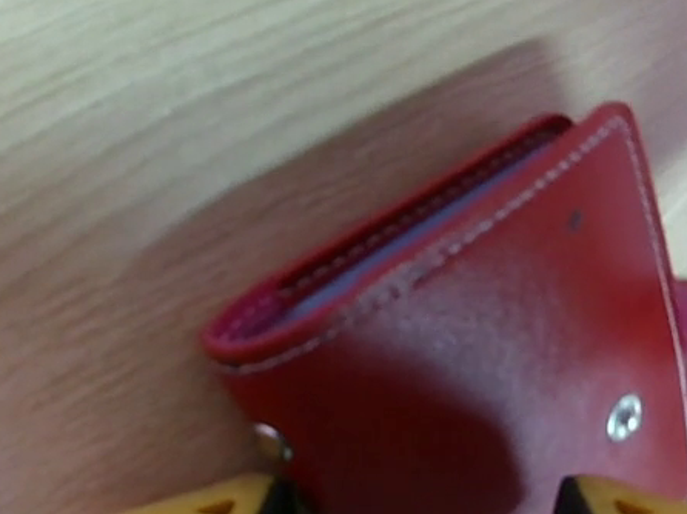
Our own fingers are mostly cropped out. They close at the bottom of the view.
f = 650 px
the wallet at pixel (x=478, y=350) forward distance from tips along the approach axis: 12 mm
